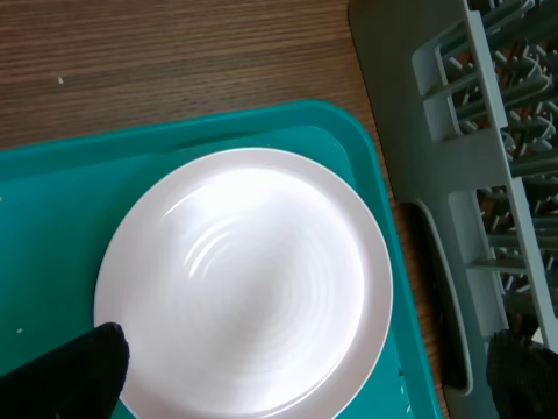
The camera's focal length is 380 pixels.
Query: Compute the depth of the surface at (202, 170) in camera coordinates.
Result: 23 cm.
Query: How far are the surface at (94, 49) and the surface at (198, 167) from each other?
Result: 10 cm.
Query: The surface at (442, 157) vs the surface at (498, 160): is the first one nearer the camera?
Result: No.
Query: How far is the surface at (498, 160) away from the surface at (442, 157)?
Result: 4 cm.
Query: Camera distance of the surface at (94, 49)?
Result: 24 cm.
